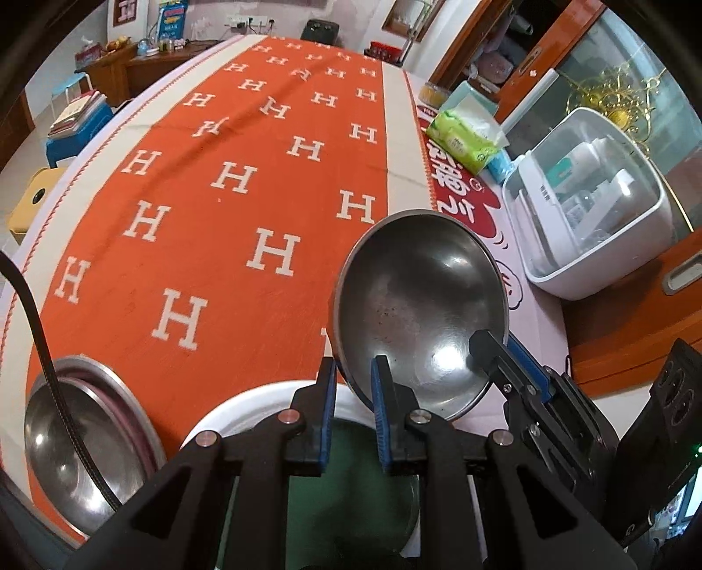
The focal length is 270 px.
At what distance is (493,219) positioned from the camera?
40.1cm

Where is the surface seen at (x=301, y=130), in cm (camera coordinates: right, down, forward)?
(-7.0, -24.1, 33.2)

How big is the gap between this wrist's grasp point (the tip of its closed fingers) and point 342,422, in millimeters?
66

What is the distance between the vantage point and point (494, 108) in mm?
413

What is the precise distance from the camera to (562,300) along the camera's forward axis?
1.321 ft

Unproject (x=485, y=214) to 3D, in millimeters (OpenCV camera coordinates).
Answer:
(227, -139, 397)

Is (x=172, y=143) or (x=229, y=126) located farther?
(x=229, y=126)

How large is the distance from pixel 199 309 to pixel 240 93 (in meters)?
0.387

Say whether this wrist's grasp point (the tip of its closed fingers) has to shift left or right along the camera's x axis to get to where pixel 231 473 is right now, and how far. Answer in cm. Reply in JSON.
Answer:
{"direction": "left", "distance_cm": 3.7}

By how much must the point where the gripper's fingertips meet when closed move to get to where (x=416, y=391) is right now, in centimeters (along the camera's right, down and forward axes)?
(3.7, 1.7, 0.7)

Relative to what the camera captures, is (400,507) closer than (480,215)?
Yes

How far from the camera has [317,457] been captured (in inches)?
2.62

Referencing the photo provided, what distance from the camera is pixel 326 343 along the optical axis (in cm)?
23.2

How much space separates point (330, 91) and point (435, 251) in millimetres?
461

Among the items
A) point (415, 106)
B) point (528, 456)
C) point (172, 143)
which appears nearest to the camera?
point (528, 456)

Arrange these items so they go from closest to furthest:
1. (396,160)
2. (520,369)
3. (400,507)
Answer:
(520,369) < (400,507) < (396,160)

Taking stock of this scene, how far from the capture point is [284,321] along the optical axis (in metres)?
0.228

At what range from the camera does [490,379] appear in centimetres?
12.7

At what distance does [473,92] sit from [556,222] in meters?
0.335

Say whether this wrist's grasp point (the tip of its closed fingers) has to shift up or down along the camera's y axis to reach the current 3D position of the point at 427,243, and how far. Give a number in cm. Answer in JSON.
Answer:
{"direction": "up", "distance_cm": 6.5}

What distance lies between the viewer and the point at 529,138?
1.674 ft

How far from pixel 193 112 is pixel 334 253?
329 millimetres

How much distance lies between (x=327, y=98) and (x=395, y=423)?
0.512m

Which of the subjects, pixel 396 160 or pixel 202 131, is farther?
pixel 396 160

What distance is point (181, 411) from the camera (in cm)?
17.0

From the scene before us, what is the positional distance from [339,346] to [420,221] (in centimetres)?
7.9

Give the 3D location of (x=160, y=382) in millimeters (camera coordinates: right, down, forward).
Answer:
(-154, 70, 172)
